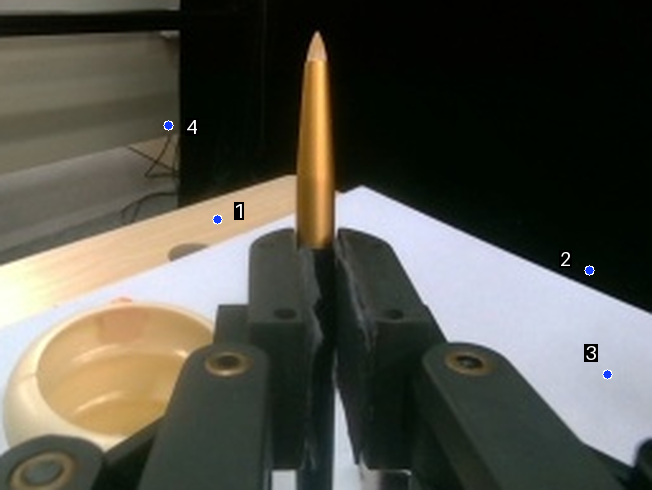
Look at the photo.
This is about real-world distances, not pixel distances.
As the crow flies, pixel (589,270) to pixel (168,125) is one thousand three hundred sixty millimetres.
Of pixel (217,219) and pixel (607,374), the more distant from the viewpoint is pixel (217,219).
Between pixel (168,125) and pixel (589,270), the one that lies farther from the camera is pixel (168,125).
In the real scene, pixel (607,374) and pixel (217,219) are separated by three hundred seventy-eight millimetres, point to point.
